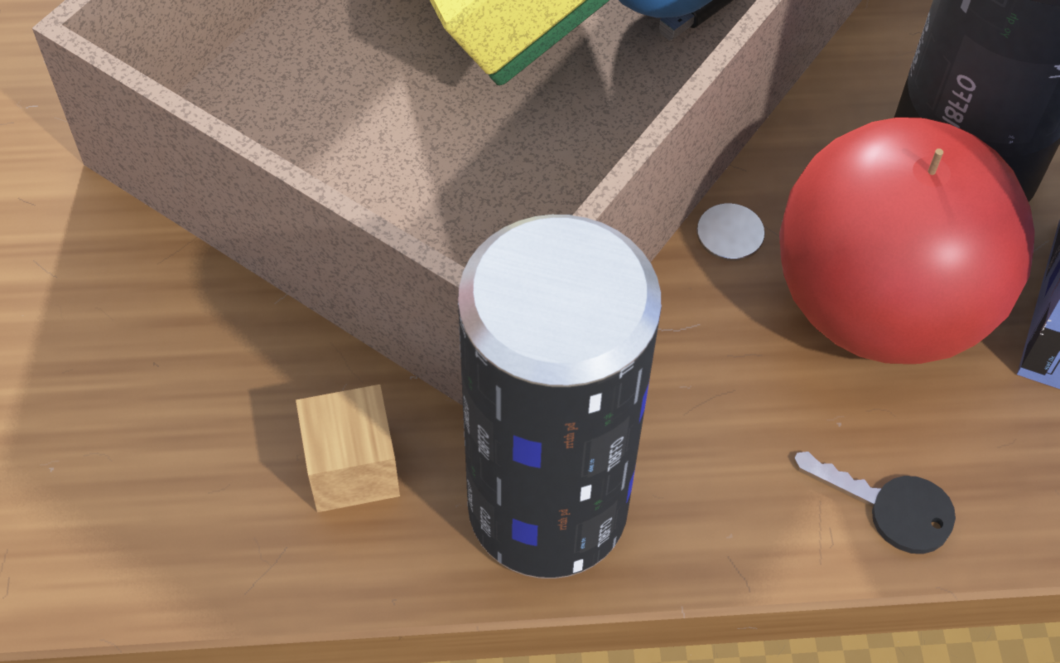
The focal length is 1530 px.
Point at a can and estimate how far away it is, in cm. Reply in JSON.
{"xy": [554, 389], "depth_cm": 38.7}
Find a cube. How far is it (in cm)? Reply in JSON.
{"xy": [348, 447], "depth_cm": 48.9}
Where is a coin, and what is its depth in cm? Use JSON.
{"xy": [730, 232], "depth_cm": 56.7}
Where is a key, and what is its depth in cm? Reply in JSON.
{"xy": [893, 505], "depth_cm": 50.8}
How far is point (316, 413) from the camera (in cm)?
49.6
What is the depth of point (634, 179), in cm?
49.2
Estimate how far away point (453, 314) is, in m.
0.481
